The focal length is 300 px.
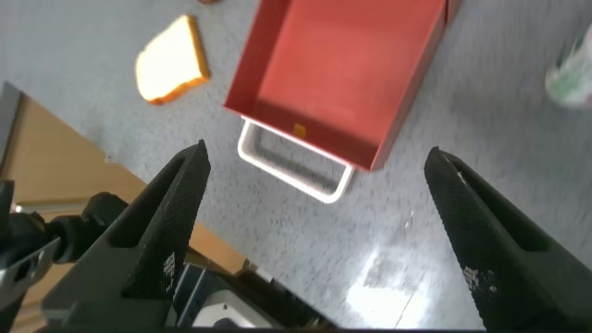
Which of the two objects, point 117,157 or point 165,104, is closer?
point 165,104

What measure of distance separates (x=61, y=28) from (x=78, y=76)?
0.13 meters

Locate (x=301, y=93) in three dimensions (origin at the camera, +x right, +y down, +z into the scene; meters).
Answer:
(0.009, -0.097, 0.384)

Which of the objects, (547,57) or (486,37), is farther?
(486,37)

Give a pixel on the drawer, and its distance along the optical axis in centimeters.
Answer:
(342, 79), 36.0 centimeters

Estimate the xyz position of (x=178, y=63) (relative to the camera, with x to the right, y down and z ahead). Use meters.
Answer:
(-0.176, -0.162, 0.454)

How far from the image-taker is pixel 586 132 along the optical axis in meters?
0.26

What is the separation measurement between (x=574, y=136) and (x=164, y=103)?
521 millimetres

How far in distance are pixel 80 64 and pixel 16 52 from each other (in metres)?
0.27

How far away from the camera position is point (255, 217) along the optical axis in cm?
40.9

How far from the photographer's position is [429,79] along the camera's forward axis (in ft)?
1.05

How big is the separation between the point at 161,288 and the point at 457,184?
0.320 ft

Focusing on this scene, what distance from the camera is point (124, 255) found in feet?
0.24

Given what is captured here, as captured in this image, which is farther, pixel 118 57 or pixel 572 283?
pixel 118 57

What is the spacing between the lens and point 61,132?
0.94 metres

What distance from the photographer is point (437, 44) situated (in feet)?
1.01

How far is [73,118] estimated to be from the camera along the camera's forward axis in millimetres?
606

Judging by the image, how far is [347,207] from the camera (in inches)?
13.96
